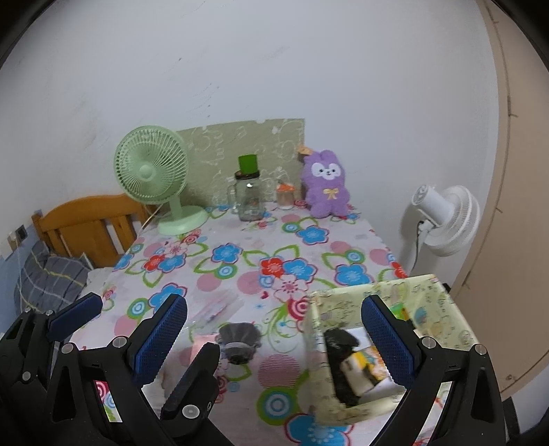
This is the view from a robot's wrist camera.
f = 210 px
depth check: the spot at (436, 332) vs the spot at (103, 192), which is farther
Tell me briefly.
the spot at (103, 192)
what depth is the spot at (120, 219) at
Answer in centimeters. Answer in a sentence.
The depth is 70.3 cm.
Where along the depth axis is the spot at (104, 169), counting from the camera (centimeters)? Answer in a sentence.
It's roughly 62.9 cm from the lens.
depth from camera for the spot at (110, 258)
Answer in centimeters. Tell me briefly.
Approximately 78.9 cm.
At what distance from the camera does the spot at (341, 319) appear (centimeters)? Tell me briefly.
Depth: 26.2 cm.
